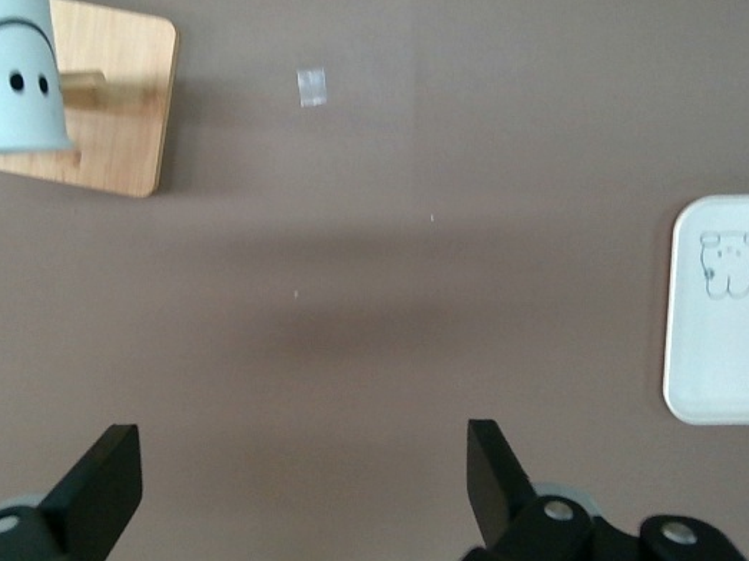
How far left/right must the TCP travel to sit in line with the wooden block located at (116, 110)?
7.7 inches to the left
How far past the fingertips, in the pointing direction, is the wooden block located at (116, 110)?
13.7 inches
Give the up/down error between the gripper's forward axis and the wooden block located at (116, 110), measured in the wrist camera view.
5.3 inches up
